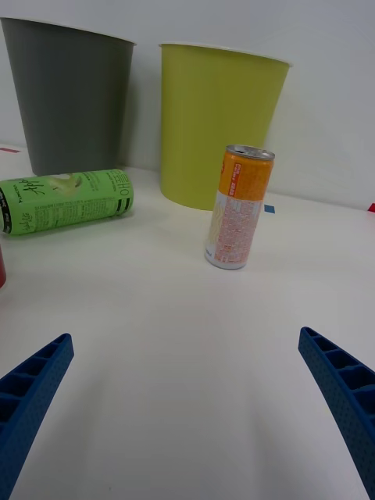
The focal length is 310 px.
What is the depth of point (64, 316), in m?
0.261
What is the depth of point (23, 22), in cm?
40.6
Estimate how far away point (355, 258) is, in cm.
44.0
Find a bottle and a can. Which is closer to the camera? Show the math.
Bottle: at (66, 201), depth: about 36.5 cm
Can: at (237, 208), depth: about 32.2 cm
Compare the depths: 32.2 < 36.5
Closer to the camera: can
